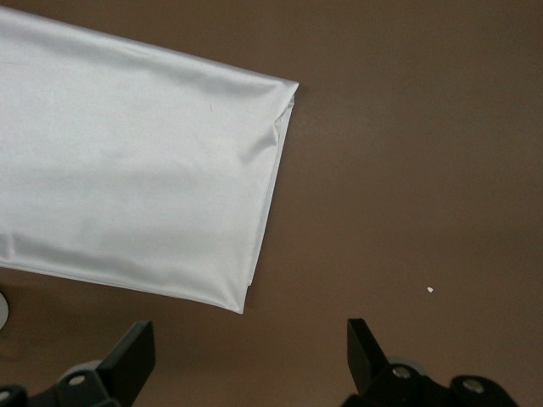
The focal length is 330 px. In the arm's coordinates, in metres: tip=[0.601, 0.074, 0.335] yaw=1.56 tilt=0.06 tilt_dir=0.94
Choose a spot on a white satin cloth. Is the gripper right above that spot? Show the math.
White satin cloth: at (140, 148)
Going straight down, the gripper lands at: (252, 211)
Offset right in the picture ≈ -0.158 m
Offset up in the picture ≈ 0.094 m
Picture right, in the arm's axes = (cos(yaw), sin(yaw)) = (cos(1.56), sin(1.56)) = (0.011, 1.000)
Picture up, in the arm's axes = (-sin(yaw), cos(yaw)) = (-1.000, 0.011)
Move = offset right × picture right + offset up × picture up = -0.158 × (0.011, 1.000) + 0.094 × (-1.000, 0.011) = (-0.096, -0.157) m
New position = tip + move = (0.601, 0.074) + (-0.096, -0.157) = (0.505, -0.083) m
Distance to move = √((-0.096)² + (-0.157)²) = 0.184 m
Lined up (within 0.02 m)? 0.184 ≥ 0.02, so no
